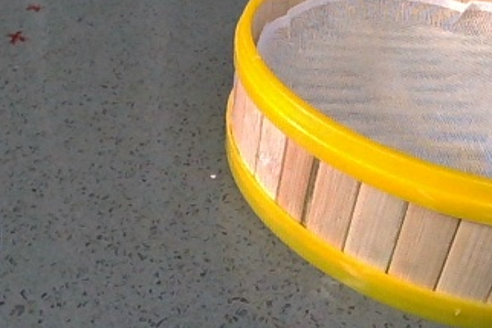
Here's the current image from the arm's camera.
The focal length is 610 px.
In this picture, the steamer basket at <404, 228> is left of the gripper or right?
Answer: right
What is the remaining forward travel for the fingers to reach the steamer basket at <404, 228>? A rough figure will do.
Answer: ~9 cm
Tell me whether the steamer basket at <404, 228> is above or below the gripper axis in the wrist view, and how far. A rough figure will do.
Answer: 8 cm down
